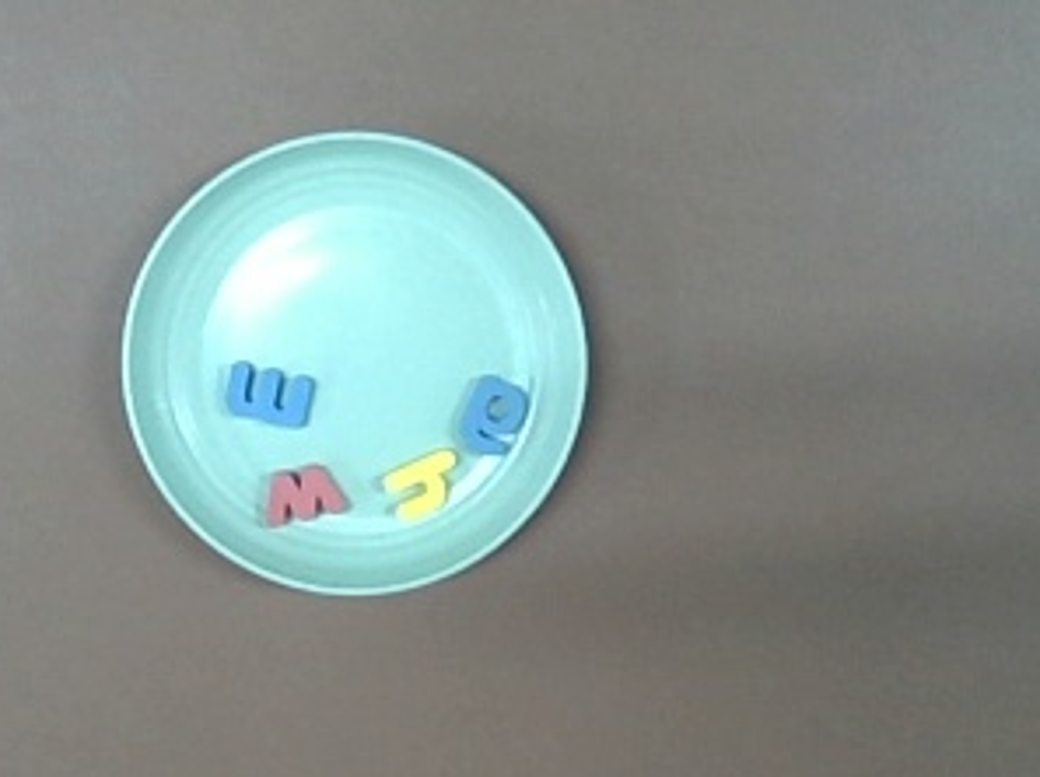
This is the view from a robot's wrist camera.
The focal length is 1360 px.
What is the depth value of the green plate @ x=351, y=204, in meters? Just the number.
0.589
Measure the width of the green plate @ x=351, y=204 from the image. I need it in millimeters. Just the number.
202
